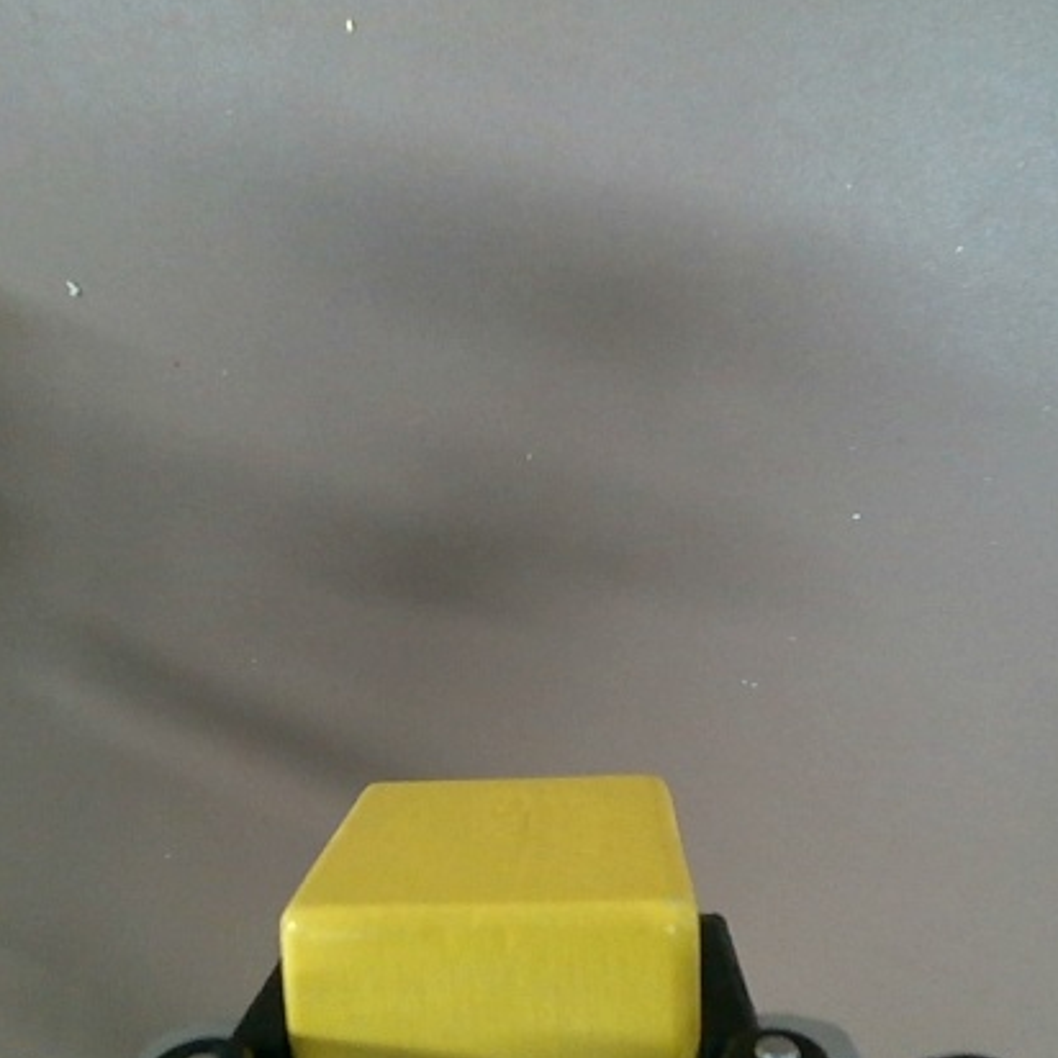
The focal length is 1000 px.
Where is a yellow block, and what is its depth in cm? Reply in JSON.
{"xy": [489, 936], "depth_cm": 11.5}
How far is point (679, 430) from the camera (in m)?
0.352
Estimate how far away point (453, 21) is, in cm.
32.4
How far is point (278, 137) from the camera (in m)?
0.351
